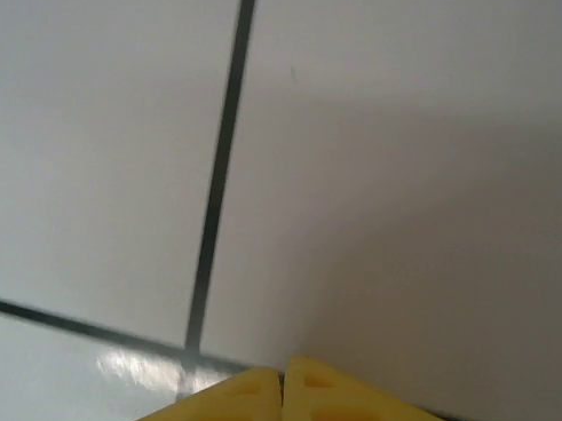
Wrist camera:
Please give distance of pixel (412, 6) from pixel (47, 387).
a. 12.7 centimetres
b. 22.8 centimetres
a. 12.7 centimetres

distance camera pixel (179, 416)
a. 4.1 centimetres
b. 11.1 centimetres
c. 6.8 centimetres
c. 6.8 centimetres

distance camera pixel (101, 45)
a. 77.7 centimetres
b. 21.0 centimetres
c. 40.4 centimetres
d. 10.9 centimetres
d. 10.9 centimetres

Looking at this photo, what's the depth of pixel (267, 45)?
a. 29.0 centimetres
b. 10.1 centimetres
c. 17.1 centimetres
b. 10.1 centimetres

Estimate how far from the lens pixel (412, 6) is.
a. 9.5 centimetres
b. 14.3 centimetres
a. 9.5 centimetres

